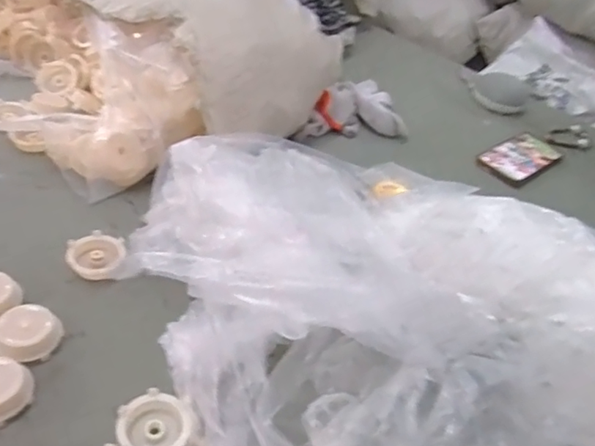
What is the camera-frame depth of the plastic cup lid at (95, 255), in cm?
54.5
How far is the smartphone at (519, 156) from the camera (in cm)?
85.9
